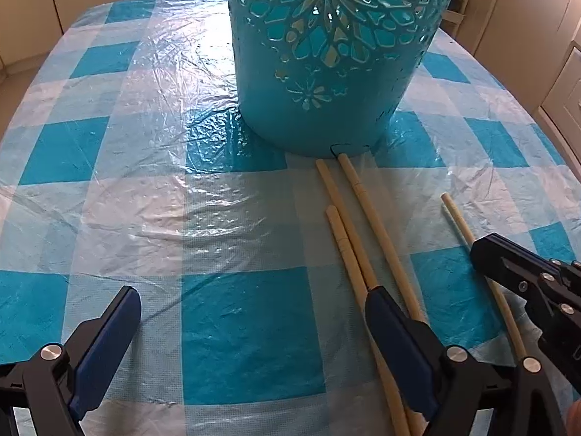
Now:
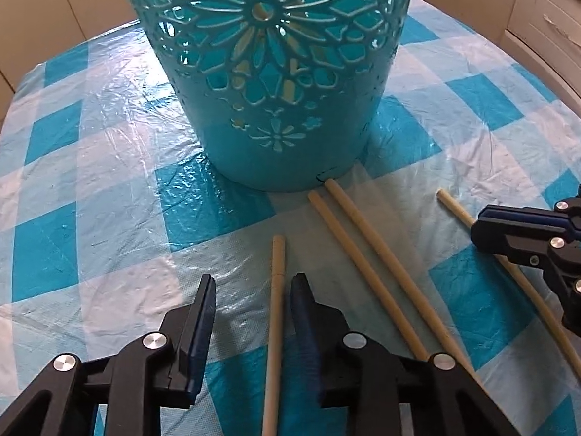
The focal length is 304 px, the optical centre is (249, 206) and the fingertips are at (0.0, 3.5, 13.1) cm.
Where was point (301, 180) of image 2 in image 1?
[316, 146]
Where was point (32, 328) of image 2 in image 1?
[30, 210]
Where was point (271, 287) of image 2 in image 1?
[266, 224]
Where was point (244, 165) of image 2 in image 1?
[272, 119]
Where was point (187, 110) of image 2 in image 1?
[239, 59]
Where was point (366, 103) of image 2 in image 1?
[387, 90]
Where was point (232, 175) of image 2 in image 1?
[258, 129]
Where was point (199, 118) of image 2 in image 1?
[248, 65]
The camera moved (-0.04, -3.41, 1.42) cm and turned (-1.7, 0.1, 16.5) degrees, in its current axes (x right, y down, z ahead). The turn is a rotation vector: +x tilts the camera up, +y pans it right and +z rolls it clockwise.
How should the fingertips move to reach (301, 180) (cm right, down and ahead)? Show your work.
Same point in image 1: (316, 146)
Lens distortion: small
With the camera's turn undone = (316, 146) rotated by (1.7, -0.1, -16.5) degrees = (295, 120)
Parallax in y = 120 − 180 = -60 px
Pixels from centre = 120 − 206 = -86 px
Depth = (focal length × move down − pixels from centre × move ahead) ÷ parallax = (304 × (-3.41) − (-86) × 1.42) ÷ (-60) = (-1036.64 − (-122.12)) ÷ (-60) = -914.52 ÷ (-60) = 15.2 cm
Right of the camera = (x − centre x) × depth ÷ focal length = (301 − 249) × 15.2 ÷ 304 = 2.6 cm
Down from the camera = (y − centre y) × depth ÷ focal length = (180 − 206) × 15.2 ÷ 304 = -1.3 cm
Offset = (right, down, depth) − fingertips = (2.6, -1.3, 15.2) − (0.0, 3.5, 13.1) = (2.6, -4.8, 2.1) cm
Between the fingers? no
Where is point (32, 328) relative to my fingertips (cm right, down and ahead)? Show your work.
Same point in image 1: (30, 210)
Lens distortion: too large to triangulate
Estimated depth ≈ 12.7 cm
Right of the camera ≈ -12.1 cm
Down from the camera ≈ 6.8 cm
Offset = (right, down, depth) − fingertips = (-12.1, 6.8, 12.7) − (0.0, 3.5, 13.1) = (-12.1, 3.3, -0.4) cm
Between the fingers? no
